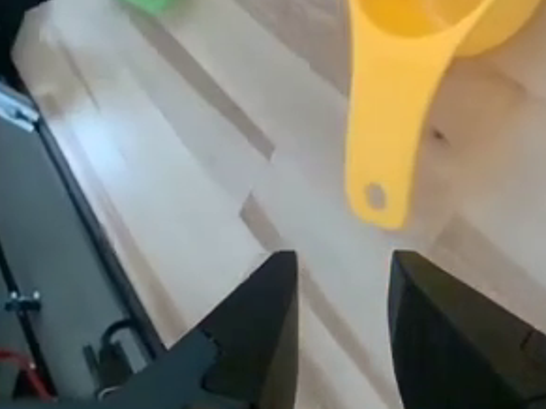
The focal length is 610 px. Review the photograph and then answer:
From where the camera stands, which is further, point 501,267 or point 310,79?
point 310,79

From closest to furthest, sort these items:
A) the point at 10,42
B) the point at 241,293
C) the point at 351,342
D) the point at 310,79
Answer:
the point at 241,293 → the point at 351,342 → the point at 310,79 → the point at 10,42

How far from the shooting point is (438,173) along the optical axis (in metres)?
0.240

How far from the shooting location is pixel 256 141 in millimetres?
321

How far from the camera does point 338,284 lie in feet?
0.893

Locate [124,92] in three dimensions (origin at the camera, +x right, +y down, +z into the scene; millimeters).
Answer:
(-103, -78, 426)

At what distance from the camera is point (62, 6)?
513mm

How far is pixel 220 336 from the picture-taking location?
0.073m

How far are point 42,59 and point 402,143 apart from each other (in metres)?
0.418

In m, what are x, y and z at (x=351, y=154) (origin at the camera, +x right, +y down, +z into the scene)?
(0.030, -0.019, 0.231)

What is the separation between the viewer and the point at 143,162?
400mm

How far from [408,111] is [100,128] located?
294mm

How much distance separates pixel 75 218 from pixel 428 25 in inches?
12.47

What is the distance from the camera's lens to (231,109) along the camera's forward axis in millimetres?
339

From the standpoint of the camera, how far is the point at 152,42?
404 mm

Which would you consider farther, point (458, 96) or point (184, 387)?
point (458, 96)

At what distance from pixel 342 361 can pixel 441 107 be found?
11.6cm

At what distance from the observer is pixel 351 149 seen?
0.756 feet

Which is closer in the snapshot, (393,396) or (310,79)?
(393,396)

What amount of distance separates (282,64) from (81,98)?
0.731ft

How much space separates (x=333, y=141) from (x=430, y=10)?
0.239 ft

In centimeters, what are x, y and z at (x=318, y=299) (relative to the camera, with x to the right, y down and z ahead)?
(2.1, 4.3, 28.1)

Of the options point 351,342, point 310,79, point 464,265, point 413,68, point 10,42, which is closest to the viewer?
point 413,68
